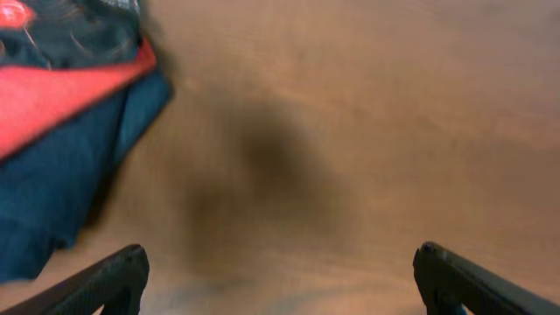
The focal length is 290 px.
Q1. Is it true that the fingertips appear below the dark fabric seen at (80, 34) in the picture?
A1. Yes.

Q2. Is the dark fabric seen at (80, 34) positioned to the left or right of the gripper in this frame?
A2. For the dark fabric seen at (80, 34), it's left.

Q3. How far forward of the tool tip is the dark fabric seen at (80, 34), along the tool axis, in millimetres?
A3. About 116 millimetres, forward only.

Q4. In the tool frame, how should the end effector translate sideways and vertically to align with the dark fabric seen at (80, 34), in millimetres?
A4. Go 122 millimetres left and 64 millimetres up.

